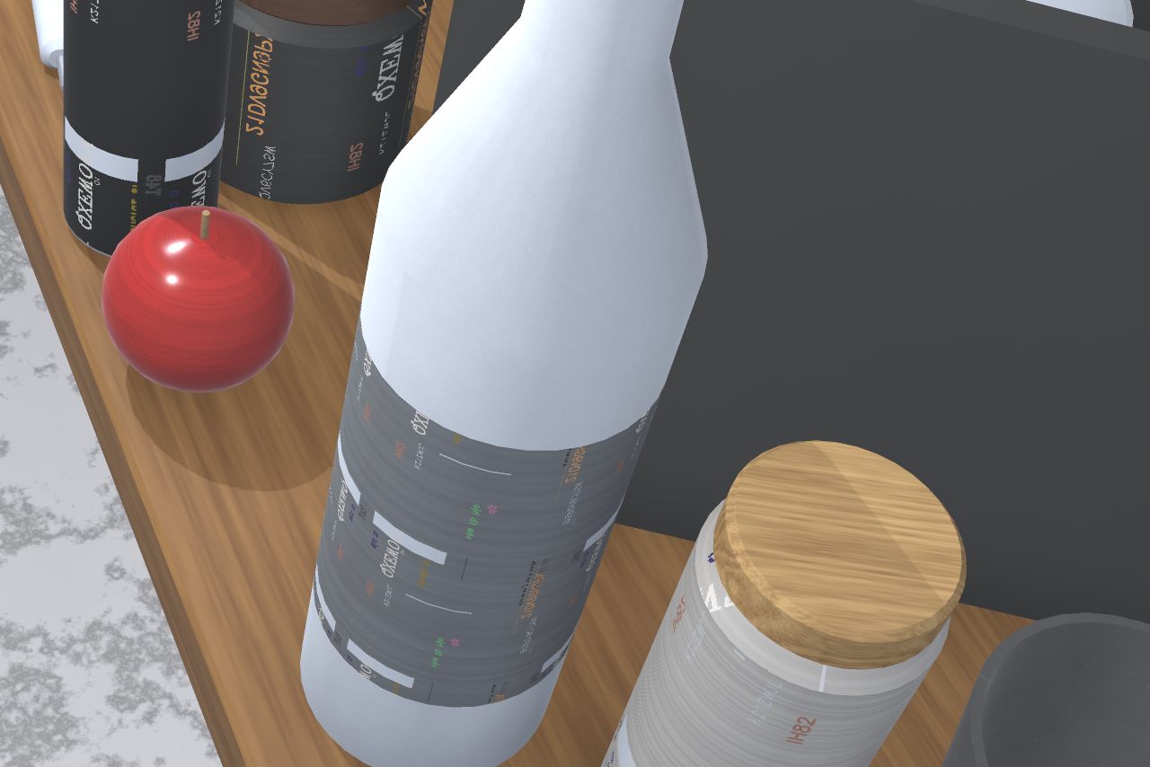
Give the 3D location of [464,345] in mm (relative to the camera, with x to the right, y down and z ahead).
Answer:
(-24, -8, 393)

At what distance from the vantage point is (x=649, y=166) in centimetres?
37.9

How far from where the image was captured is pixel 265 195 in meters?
0.659

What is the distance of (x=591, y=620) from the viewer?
0.572 meters

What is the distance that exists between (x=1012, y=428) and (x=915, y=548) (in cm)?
13.2

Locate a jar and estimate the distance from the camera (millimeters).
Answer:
(798, 617), 407 millimeters

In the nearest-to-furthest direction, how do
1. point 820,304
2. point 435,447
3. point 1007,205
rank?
point 435,447 → point 1007,205 → point 820,304

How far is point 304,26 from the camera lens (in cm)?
60.9

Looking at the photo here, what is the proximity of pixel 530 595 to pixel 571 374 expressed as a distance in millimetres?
86

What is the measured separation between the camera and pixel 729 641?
1.386 ft

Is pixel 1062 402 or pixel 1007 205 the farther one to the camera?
pixel 1062 402

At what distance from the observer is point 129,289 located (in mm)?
564

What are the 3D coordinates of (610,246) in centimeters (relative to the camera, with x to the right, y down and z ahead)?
(0.7, -2.9, 38.2)

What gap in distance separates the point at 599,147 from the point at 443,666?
168 mm

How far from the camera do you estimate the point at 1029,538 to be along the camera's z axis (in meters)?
0.580

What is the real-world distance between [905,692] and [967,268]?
0.132 m

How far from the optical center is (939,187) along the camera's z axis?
0.483 m

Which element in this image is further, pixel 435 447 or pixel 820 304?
pixel 820 304
